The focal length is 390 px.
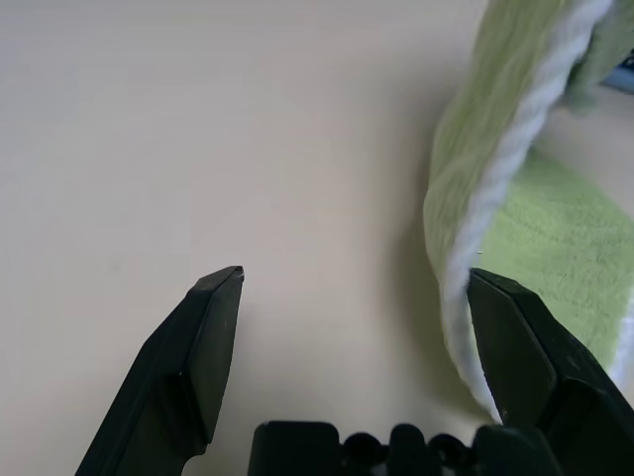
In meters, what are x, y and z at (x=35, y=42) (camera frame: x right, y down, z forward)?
(-0.265, -0.188, 0.353)

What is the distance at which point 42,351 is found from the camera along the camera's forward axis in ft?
0.50

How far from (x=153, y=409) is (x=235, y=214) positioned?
147 mm

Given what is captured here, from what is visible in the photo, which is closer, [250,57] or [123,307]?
[123,307]

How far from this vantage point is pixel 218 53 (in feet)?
1.16

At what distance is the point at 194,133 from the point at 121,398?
22.4cm

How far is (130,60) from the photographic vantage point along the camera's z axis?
335 millimetres

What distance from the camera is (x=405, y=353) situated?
0.16 metres

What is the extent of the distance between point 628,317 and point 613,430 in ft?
0.42

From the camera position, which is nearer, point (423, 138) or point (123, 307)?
point (123, 307)

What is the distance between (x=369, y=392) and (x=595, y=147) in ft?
0.83

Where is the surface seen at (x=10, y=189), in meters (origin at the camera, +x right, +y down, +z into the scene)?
(-0.176, -0.031, 0.216)

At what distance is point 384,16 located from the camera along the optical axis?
1.451 ft

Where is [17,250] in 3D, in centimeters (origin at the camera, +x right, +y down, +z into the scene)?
(-14.8, 0.3, 18.6)

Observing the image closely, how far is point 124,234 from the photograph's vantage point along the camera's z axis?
19.6 cm

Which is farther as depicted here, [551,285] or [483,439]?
[551,285]

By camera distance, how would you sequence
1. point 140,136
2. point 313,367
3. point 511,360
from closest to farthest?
1. point 511,360
2. point 313,367
3. point 140,136

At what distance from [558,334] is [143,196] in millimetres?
206

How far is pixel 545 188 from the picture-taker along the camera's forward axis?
21.8 centimetres

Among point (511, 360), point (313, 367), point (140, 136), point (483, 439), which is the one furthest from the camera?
point (140, 136)

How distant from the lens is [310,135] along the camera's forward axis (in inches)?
10.43

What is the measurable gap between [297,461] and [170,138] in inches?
9.59

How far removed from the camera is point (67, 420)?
135mm
